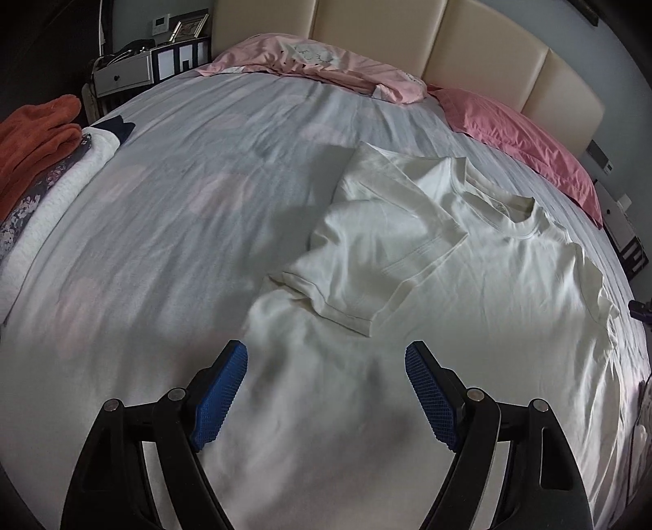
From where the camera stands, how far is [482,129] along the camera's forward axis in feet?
1.638

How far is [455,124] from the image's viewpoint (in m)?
0.501

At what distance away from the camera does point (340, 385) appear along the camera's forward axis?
14.2 cm

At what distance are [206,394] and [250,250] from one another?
0.133 metres

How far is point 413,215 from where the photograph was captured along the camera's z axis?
0.237m

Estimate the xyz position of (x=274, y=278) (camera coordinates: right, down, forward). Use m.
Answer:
(-0.036, 0.001, 0.173)

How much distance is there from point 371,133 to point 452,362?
0.352m

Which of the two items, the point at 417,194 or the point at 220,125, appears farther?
the point at 220,125

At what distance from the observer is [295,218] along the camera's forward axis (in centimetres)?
21.6

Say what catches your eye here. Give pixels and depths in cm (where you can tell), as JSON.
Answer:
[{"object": "white T-shirt", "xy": [408, 326], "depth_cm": 17.2}, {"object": "cream headboard", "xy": [448, 45]}]

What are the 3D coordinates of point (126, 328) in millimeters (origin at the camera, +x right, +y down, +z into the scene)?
(-141, 37, 132)

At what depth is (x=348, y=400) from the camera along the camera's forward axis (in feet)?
0.449

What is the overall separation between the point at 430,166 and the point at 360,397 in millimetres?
287

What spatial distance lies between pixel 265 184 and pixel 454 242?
20.1cm

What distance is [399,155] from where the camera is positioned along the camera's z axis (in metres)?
0.308

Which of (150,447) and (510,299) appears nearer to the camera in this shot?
(150,447)

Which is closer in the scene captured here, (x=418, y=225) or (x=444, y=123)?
(x=418, y=225)

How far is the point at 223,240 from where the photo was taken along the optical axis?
19.0 centimetres
